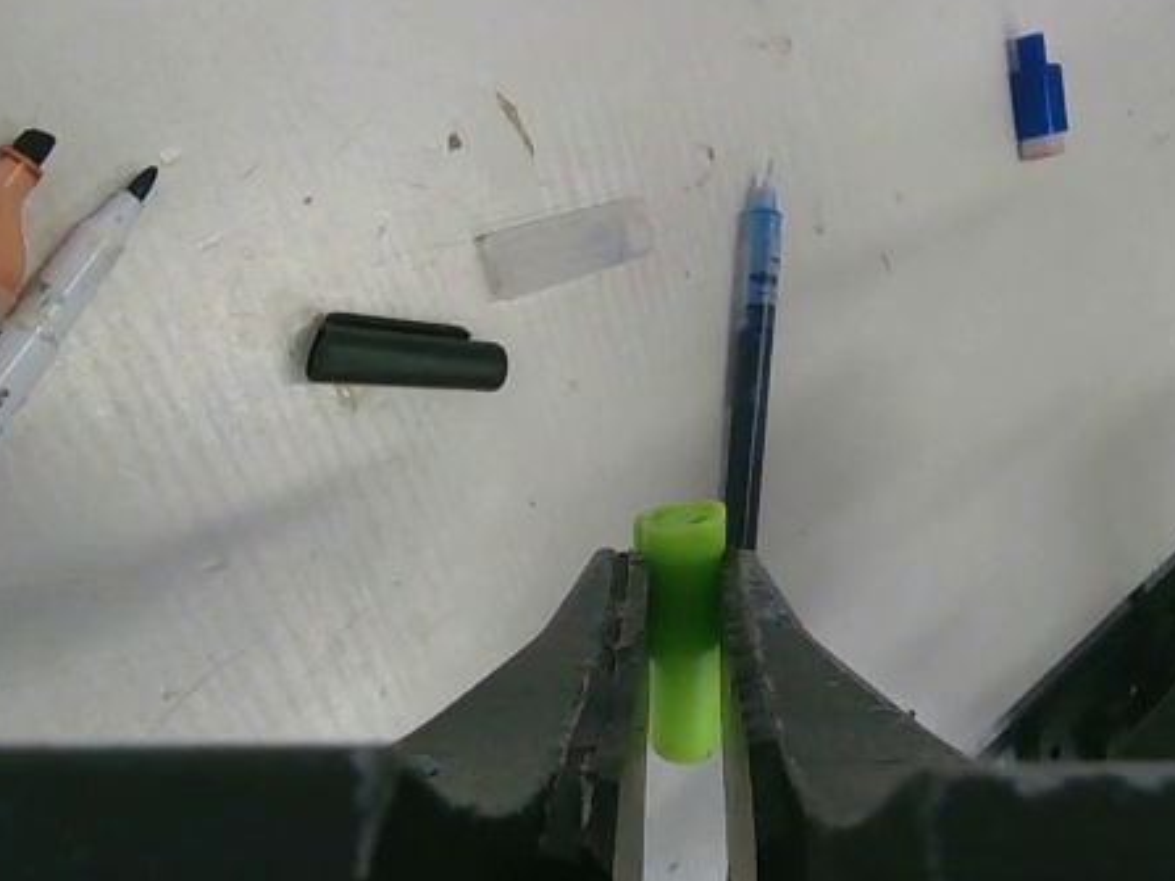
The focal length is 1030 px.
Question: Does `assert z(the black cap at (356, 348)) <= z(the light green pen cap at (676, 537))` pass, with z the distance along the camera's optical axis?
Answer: No.

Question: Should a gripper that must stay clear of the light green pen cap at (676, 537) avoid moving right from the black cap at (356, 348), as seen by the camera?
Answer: Yes.

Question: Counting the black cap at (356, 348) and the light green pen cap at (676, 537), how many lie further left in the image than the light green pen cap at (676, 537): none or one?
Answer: One.

